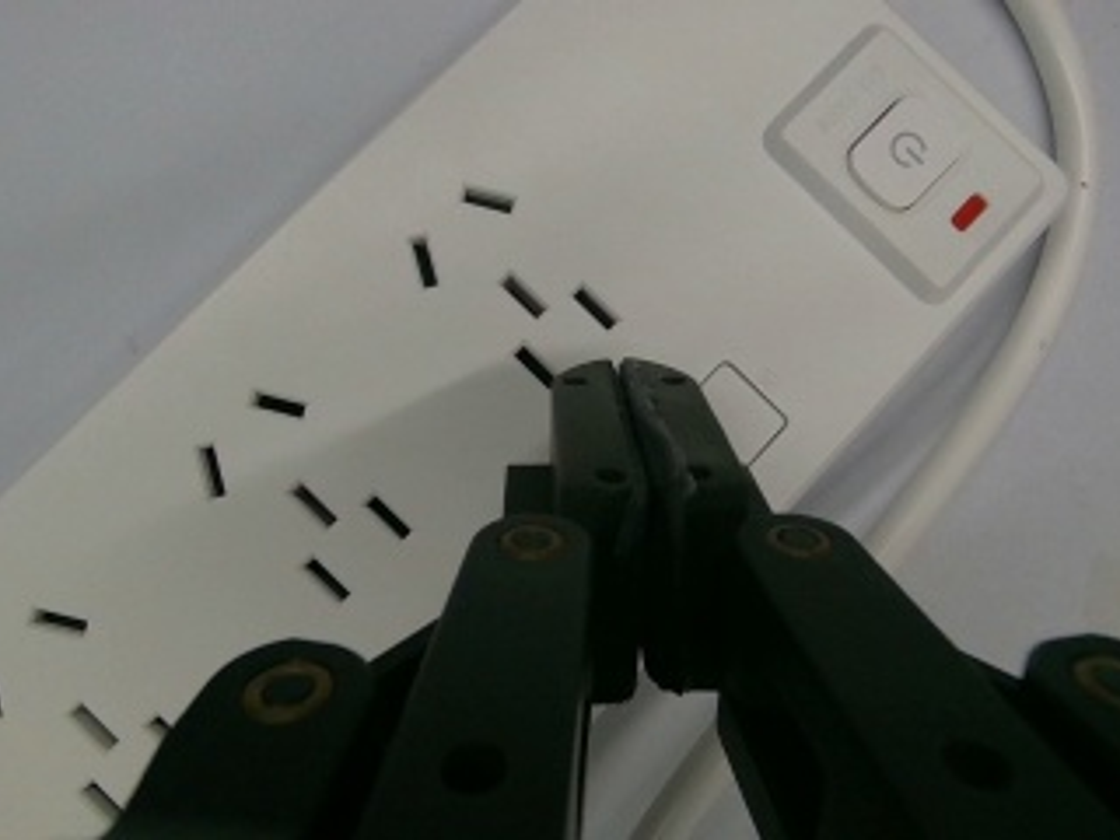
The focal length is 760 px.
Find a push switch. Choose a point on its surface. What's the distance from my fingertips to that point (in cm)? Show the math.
Where the fingertips would meet: pixel (635, 434), depth: about 11.2 cm
Push switch: pixel (908, 148), depth: about 11.6 cm
Ahead = object depth - fingertip depth = 11.6 - 11.2 = 0.4 cm
Right of the fingertips: about 4.3 cm
Down from the fingertips: about -4.4 cm
Total distance = sqrt(ahead^2 + right^2 + down^2) = sqrt(0.4^2 + 4.3^2 + (-4.4)^2) = 6.2 cm
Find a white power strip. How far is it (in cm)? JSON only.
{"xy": [708, 187], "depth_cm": 11.6}
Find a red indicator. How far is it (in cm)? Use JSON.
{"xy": [978, 204], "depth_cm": 11.8}
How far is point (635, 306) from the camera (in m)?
0.115
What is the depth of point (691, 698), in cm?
13.2
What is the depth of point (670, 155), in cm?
11.6
